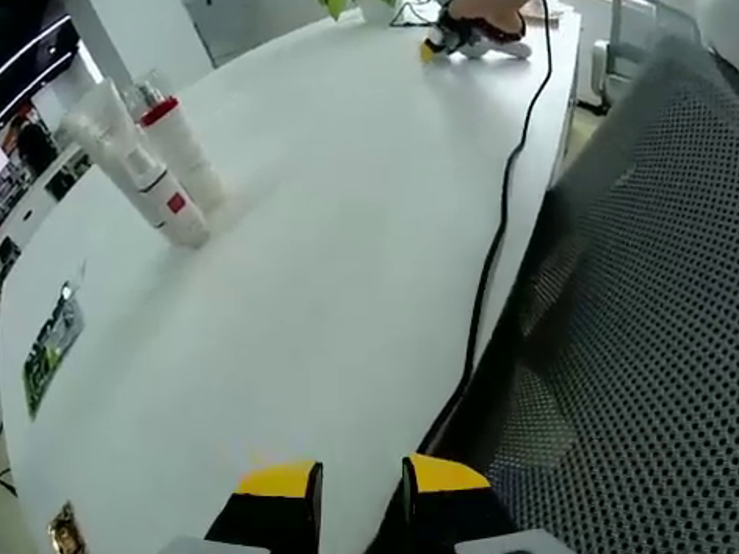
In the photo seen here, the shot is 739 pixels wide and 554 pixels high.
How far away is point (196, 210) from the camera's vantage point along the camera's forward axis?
0.270 m

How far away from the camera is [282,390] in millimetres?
182

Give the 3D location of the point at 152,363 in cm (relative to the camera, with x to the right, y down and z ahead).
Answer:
(-17.1, 6.5, 21.4)

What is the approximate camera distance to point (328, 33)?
85.4 cm

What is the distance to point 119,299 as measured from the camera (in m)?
0.273

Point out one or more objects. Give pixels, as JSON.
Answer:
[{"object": "mesh chair", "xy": [686, 384]}, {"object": "black cable", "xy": [503, 213]}]

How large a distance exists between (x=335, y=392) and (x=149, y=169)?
8.94 inches

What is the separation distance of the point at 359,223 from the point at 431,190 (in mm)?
66

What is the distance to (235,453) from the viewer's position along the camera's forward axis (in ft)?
0.534

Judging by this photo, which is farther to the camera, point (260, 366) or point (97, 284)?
point (97, 284)

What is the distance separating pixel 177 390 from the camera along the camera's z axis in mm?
196

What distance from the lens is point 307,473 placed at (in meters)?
0.088

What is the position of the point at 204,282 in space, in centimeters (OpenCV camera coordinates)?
(-13.8, 0.2, 25.3)

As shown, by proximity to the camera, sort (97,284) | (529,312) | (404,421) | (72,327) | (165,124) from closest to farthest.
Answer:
(404,421) < (529,312) < (165,124) < (72,327) < (97,284)

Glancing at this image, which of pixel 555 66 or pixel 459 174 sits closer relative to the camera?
pixel 459 174

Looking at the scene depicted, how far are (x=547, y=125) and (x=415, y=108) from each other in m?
0.154

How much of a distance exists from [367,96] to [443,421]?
417mm

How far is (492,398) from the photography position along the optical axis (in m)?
0.161
